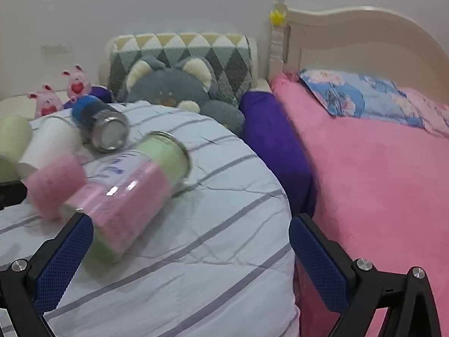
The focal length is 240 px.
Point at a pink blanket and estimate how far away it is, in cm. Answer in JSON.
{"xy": [374, 174], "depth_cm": 48.4}
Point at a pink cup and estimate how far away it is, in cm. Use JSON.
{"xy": [53, 183], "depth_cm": 20.5}
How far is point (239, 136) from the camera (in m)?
0.78
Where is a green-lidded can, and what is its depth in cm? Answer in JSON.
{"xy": [165, 150], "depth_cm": 22.3}
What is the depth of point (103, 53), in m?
1.05
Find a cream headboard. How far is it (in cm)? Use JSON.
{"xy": [332, 47], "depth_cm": 96.2}
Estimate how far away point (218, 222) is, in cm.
22.0
